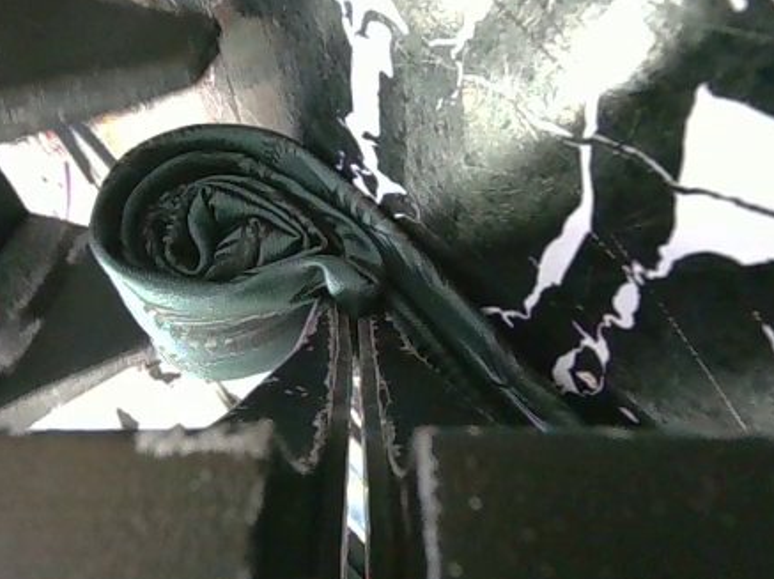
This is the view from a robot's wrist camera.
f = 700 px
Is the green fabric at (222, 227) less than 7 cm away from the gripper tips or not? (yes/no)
Yes
